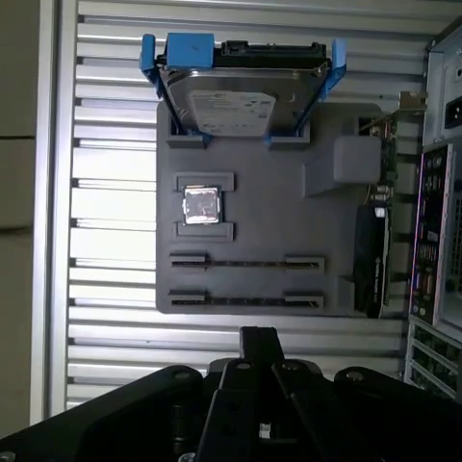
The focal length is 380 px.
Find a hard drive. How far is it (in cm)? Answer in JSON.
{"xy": [234, 89], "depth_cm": 24.0}
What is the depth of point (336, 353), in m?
0.381
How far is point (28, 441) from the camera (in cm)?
7.6
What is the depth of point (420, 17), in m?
0.368
